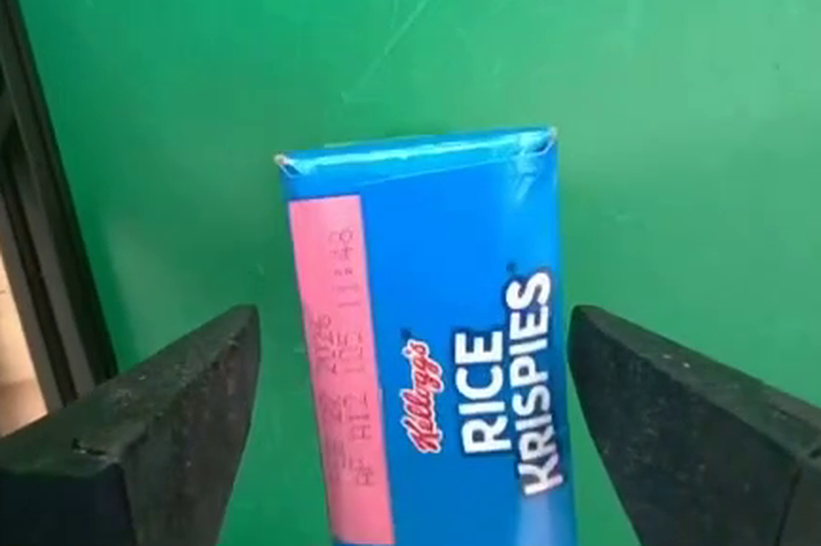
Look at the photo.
Q: In 3D, how far are the fingertips from the blue cereal box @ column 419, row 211, in centimeters?
A: 2.9 centimetres
